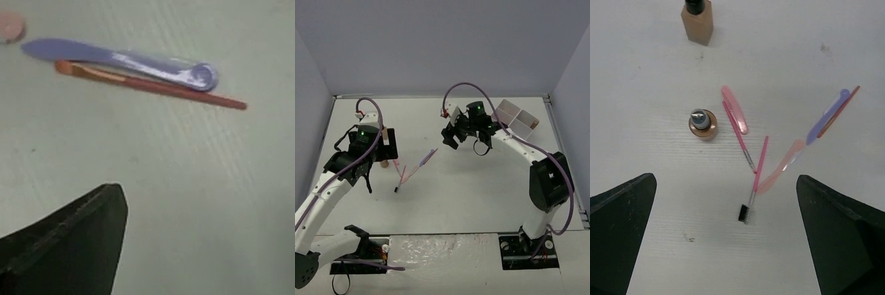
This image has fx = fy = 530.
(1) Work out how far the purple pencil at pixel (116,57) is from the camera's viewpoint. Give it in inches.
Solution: 11.5 inches.
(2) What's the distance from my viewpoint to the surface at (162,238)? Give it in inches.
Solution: 11.1 inches.
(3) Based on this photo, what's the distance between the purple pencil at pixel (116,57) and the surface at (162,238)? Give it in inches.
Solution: 3.9 inches.
